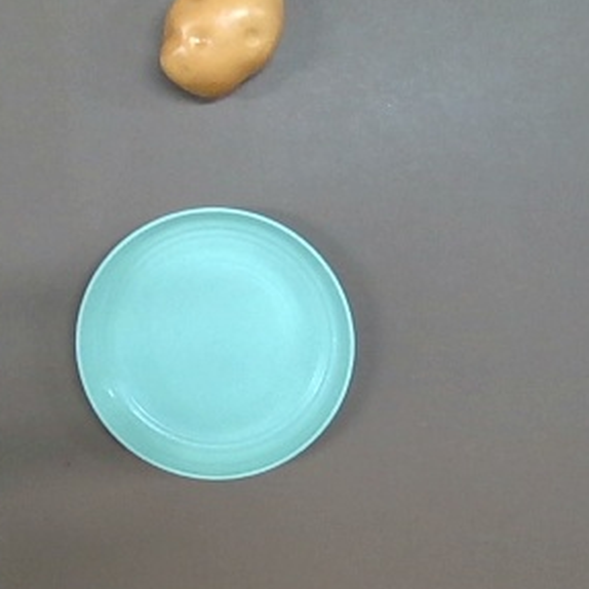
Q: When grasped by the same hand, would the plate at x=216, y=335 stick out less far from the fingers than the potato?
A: no
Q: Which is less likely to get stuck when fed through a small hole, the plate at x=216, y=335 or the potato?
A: the potato
